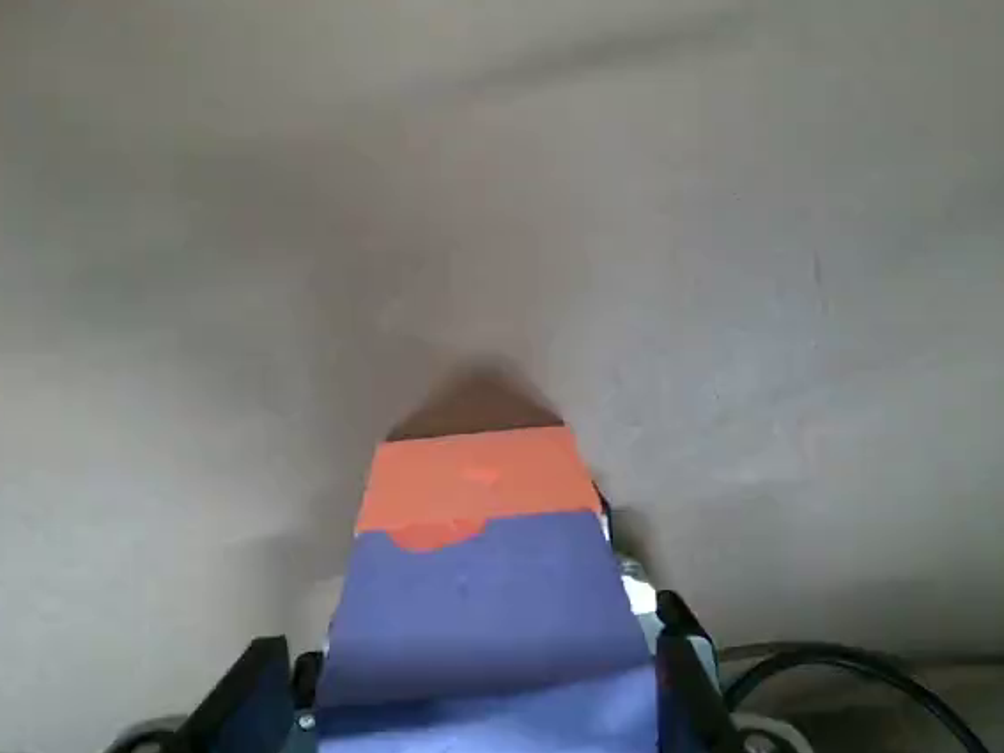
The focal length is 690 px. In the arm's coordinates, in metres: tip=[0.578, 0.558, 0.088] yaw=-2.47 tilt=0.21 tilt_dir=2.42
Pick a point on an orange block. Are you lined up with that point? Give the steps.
Orange block: pixel (477, 477)
Where the gripper would land: (478, 648)
Error right in the image ≈ -0.001 m
Error up in the image ≈ 0.023 m
Image right, in the arm's axes = (cos(yaw), sin(yaw)) = (cos(-2.47), sin(-2.47)) = (-0.783, -0.622)
Image up, in the arm's axes = (-sin(yaw), cos(yaw)) = (0.622, -0.783)
Move = error right · image right + error up · image up = -0.001 · (-0.783, -0.622) + 0.023 · (0.622, -0.783) = (0.015, -0.017) m
Goal = tip + move = (0.578, 0.558) + (0.015, -0.017) = (0.593, 0.541) m
Length of the move = √(0.015² + (-0.017)²) = 0.023 m
Lined up (within 0.02 m)? 0.023 ≥ 0.02, so no
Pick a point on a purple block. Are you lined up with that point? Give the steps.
Purple block: pixel (480, 636)
Where the gripper would land: (478, 648)
Error right in the image ≈ 0.001 m
Error up in the image ≈ 0.020 m
Image right, in the arm's axes = (cos(yaw), sin(yaw)) = (cos(-2.47), sin(-2.47)) = (-0.783, -0.622)
Image up, in the arm's axes = (-sin(yaw), cos(yaw)) = (0.622, -0.783)
Move = error right · image right + error up · image up = 0.001 · (-0.783, -0.622) + 0.020 · (0.622, -0.783) = (0.012, -0.016) m
Goal = tip + move = (0.578, 0.558) + (0.012, -0.016) = (0.590, 0.542) m
Length of the move = √(0.012² + (-0.016)²) = 0.02000 m
Lined up (within 0.02 m)? 0.02000 ≥ 0.02, so no
